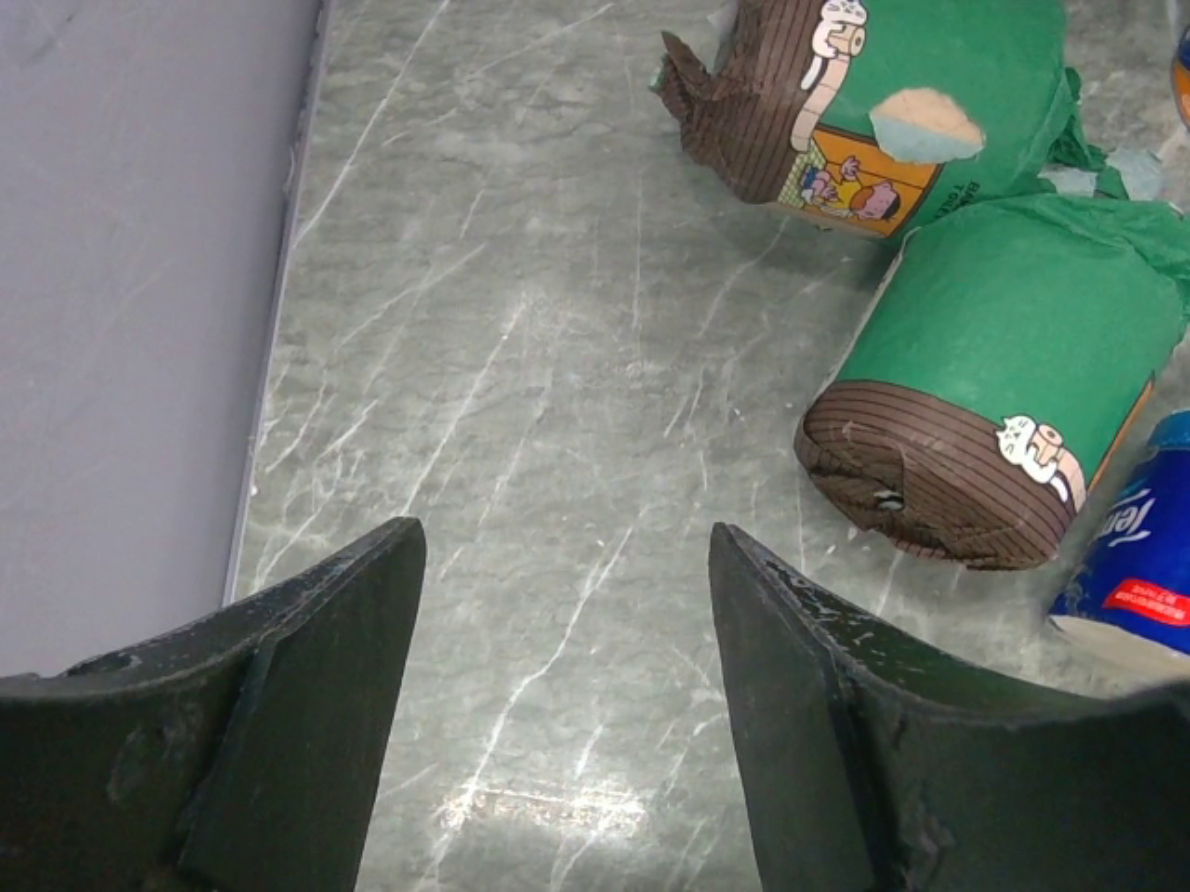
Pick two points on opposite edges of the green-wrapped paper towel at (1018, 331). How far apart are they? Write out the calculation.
Physical span ≈ 15.6 cm
Opposite edges: (896, 541), (1096, 199)
Span in the image = √((1096 − 896)² + (541 − 199)²) = 396 px
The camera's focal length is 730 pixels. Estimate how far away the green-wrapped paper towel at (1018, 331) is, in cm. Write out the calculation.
Depth = focal length × physical span / span in the image = 730 × 15.6 / 396 = 28.8 cm
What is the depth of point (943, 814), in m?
0.059
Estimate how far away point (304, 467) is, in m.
0.376
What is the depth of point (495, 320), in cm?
38.1
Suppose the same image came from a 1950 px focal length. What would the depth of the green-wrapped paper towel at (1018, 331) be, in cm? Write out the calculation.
Depth = focal length × physical span / span in the image = 1950 × 15.6 / 396 = 76.8 cm
